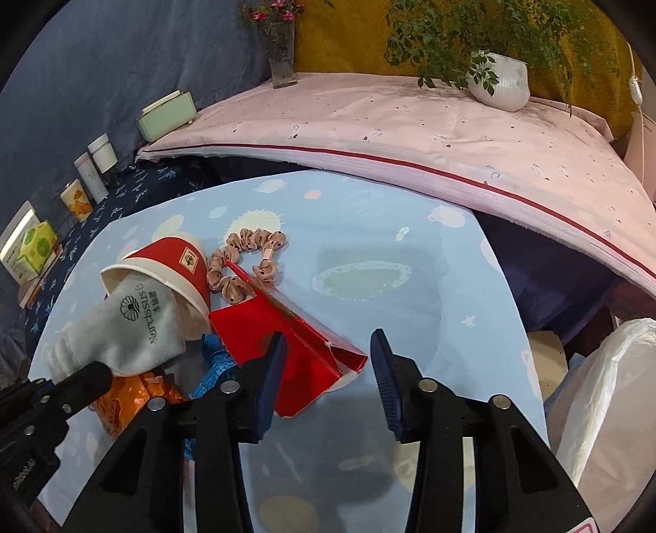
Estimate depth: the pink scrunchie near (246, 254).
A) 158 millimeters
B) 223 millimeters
B
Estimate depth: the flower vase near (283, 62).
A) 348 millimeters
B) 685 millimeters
B
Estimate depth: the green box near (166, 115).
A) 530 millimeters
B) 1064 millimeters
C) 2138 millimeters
A
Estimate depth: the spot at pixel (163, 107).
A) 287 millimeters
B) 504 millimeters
B
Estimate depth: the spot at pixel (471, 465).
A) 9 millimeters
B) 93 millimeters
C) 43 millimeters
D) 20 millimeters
B
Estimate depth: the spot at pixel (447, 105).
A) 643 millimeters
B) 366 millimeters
B
